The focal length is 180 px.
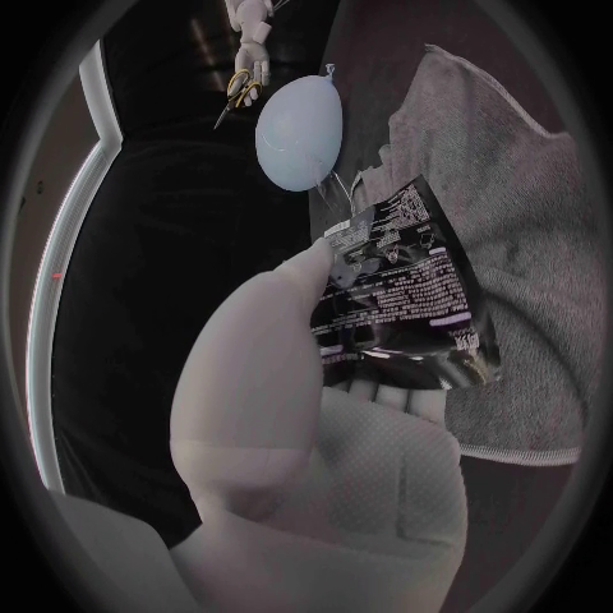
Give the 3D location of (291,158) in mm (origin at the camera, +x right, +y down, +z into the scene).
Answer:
(-31, -214, 266)

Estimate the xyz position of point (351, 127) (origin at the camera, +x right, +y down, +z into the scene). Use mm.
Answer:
(81, -273, 252)

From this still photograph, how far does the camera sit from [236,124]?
94.6 cm

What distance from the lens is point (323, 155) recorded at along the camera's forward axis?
271 millimetres

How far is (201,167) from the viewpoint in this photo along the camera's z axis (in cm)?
83.5

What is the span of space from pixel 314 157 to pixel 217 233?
0.705 metres

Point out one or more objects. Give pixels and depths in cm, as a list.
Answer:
- balloon (296,125): 22.9 cm

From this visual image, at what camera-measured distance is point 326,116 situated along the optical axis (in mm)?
226

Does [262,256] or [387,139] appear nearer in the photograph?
[387,139]

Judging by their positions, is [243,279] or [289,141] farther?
[243,279]

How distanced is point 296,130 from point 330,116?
63 millimetres

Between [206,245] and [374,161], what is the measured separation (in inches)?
32.61

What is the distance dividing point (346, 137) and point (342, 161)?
0.138 ft

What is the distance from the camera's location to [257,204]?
2.793ft

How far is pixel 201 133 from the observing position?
2.910 feet

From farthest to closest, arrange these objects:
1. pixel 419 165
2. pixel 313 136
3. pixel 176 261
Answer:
pixel 176 261 > pixel 313 136 > pixel 419 165

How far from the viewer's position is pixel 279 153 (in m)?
0.261

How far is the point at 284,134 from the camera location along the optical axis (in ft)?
0.785
